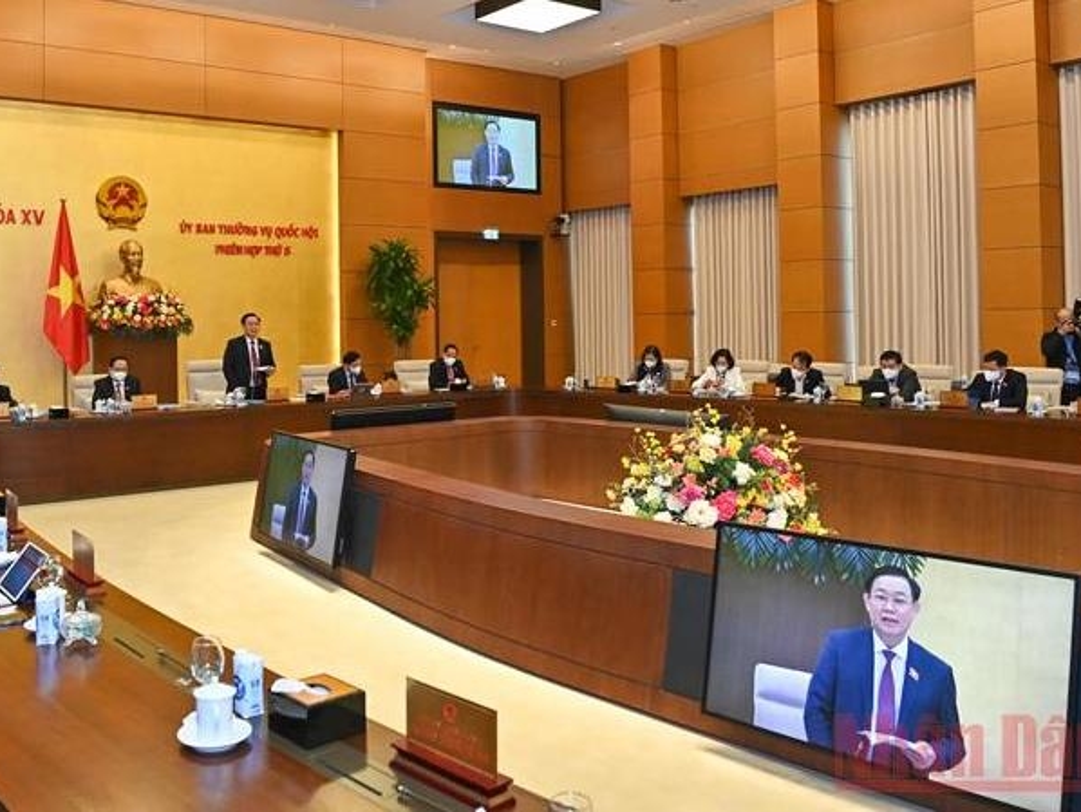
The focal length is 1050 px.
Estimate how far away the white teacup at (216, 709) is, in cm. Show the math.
Edges: (213, 682), (213, 741)
Actual size ≈ 10.4 cm
Apparent size = 741 − 682 = 59 px
Distance = focal length × actual size ÷ apparent size = 1050 × 10.4 ÷ 59 = 185.1 cm
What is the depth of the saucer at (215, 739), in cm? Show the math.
Edges: (176, 730), (251, 736)
Actual size ≈ 13.4 cm
Apparent size = √((251 − 176)² + (736 − 730)²) = 75 px
Distance = focal length × actual size ÷ apparent size = 1050 × 13.4 ÷ 75 = 187.6 cm
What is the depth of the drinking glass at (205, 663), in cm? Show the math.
Edges: (206, 635), (206, 685)
Actual size ≈ 9.9 cm
Apparent size = 685 − 635 = 50 px
Distance = focal length × actual size ÷ apparent size = 1050 × 9.9 ÷ 50 = 207.9 cm
